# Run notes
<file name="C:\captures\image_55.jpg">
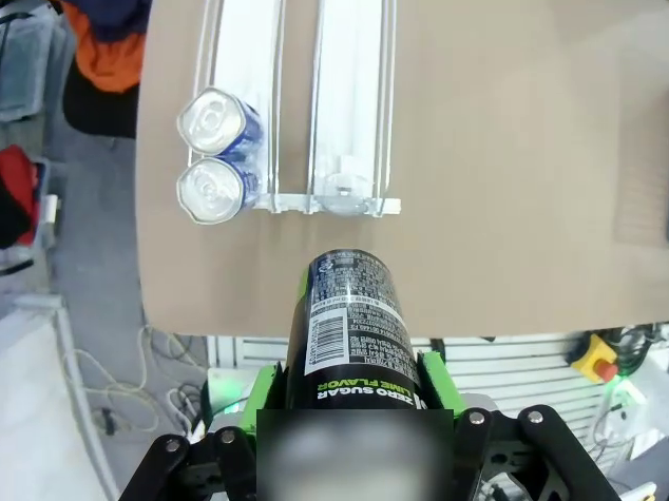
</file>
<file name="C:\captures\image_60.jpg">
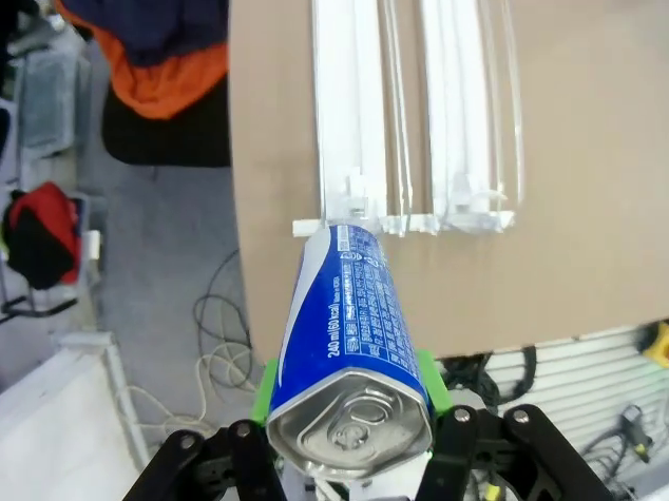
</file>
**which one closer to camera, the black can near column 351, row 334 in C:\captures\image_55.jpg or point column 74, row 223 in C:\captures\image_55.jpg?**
The black can near column 351, row 334 in C:\captures\image_55.jpg.

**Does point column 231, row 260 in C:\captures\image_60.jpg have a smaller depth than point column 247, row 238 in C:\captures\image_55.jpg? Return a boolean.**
False

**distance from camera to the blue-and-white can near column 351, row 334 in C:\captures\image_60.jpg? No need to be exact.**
12 centimetres.

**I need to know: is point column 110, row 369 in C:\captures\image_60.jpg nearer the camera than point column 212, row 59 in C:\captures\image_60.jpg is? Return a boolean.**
False

